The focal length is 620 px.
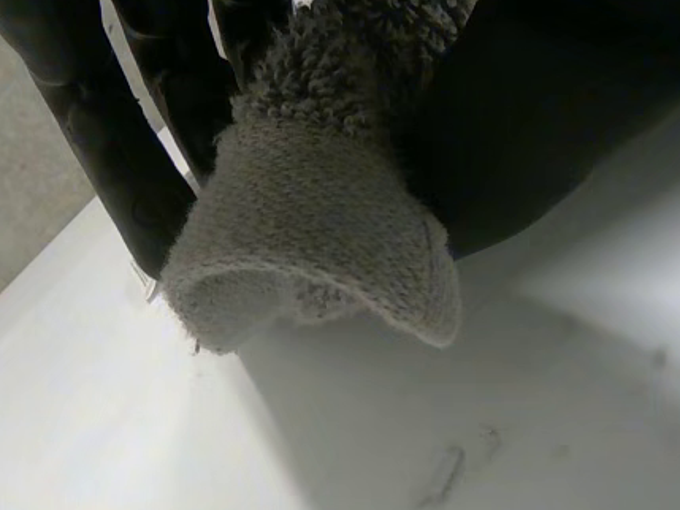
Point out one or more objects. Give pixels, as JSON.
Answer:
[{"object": "towel", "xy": [309, 227]}]

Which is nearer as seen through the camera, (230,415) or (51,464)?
(230,415)

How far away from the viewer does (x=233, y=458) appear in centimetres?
20.1

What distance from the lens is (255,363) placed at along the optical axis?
229mm

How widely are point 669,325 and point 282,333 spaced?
0.444 ft

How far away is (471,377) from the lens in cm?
15.8

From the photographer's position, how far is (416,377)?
17.1cm

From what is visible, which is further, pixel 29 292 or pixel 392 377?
pixel 29 292

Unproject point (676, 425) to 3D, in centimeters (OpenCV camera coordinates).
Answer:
(6.5, 3.3, 11.8)

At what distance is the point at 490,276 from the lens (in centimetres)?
17.8

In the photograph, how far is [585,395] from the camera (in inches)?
5.27

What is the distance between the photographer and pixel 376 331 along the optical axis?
0.638ft

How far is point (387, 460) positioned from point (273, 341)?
0.08 meters

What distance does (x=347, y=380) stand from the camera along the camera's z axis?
0.19 metres

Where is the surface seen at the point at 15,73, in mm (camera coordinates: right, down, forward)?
(-303, -169, 581)

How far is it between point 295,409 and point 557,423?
8.8cm

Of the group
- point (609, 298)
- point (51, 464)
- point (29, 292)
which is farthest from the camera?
point (29, 292)

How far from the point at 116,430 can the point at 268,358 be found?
3.59 inches
